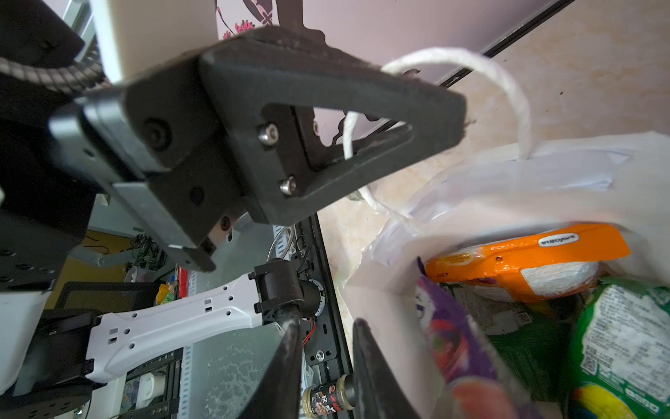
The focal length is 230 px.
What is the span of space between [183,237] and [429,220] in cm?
16.2

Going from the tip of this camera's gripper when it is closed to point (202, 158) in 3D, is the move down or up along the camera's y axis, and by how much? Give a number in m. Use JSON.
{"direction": "up", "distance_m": 0.063}

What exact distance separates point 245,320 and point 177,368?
1.653 feet

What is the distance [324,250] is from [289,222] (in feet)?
1.318

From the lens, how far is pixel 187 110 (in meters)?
0.070

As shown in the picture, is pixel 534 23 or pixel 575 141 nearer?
pixel 575 141

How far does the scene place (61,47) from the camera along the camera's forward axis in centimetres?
10.2

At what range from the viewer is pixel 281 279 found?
0.357m

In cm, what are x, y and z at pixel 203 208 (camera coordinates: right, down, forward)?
(-4.3, 0.3, 8.2)

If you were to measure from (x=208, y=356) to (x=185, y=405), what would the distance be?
119mm

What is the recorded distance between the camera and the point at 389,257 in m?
0.184

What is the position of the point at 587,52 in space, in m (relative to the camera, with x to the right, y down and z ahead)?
(0.385, -0.200, 0.345)

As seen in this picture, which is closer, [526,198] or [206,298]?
[526,198]

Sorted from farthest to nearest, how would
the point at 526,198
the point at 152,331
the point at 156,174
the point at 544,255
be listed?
the point at 152,331, the point at 544,255, the point at 526,198, the point at 156,174

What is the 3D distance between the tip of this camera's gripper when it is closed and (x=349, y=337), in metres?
0.359

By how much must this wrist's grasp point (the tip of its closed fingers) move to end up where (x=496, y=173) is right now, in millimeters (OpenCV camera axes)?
(106, -65, 49)

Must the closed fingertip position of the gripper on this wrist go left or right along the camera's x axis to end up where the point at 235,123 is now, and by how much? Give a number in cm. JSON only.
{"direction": "left", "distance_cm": 2.9}

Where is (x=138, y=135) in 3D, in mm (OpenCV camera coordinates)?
(-47, -15, 59)

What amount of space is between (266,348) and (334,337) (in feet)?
0.568

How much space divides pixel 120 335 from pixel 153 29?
35.8 centimetres

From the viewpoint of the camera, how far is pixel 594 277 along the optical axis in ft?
0.653

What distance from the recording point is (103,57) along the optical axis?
6.8cm

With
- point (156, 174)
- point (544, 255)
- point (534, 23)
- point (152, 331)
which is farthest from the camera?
point (534, 23)

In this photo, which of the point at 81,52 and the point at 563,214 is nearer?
the point at 81,52

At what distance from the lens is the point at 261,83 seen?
0.232 feet

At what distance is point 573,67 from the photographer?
13.72 inches

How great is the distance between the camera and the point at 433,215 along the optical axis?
176 millimetres
